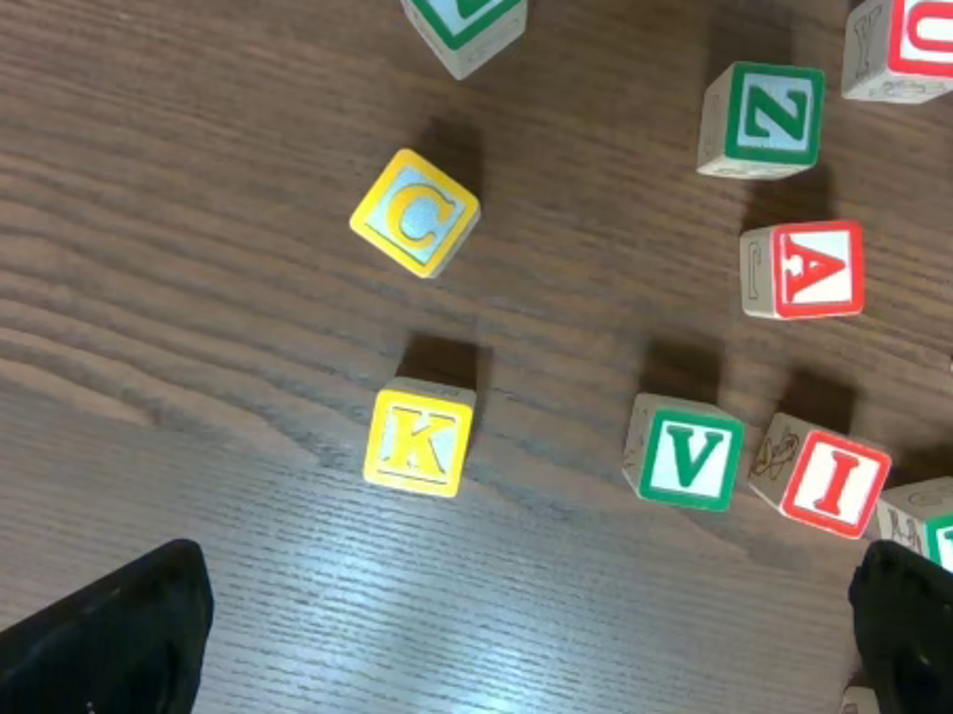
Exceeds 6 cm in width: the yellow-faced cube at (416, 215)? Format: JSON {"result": false}
